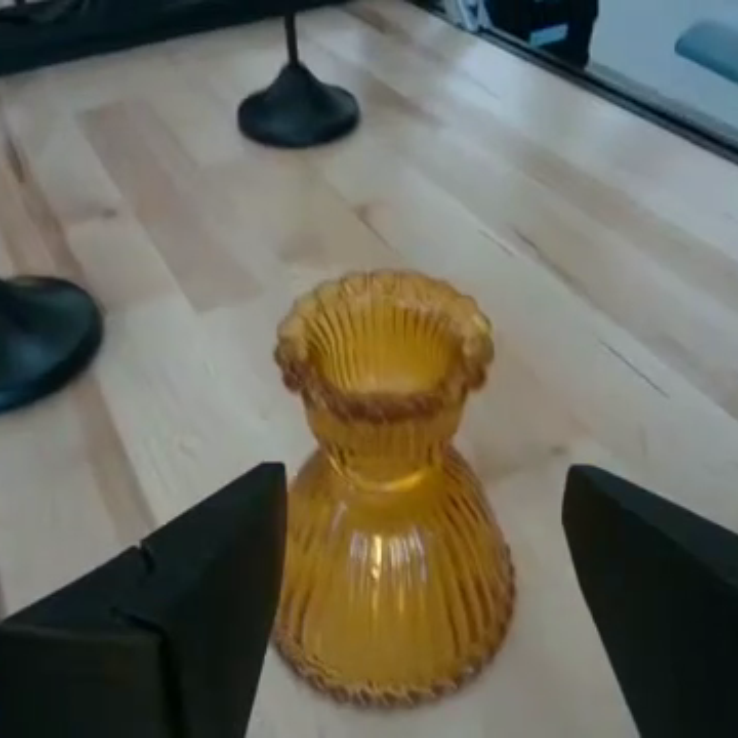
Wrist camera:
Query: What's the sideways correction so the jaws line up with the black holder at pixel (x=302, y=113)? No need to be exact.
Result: Left by 5 cm
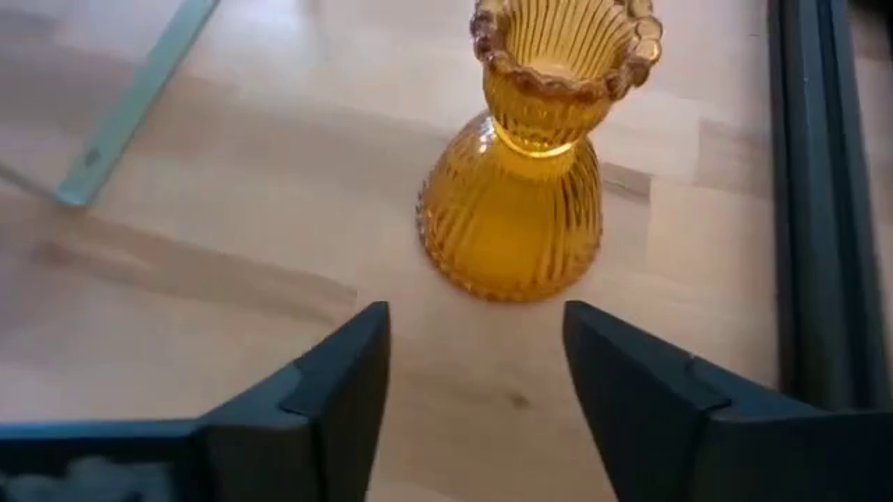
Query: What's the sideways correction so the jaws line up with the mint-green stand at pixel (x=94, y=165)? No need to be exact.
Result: Left by 15 cm
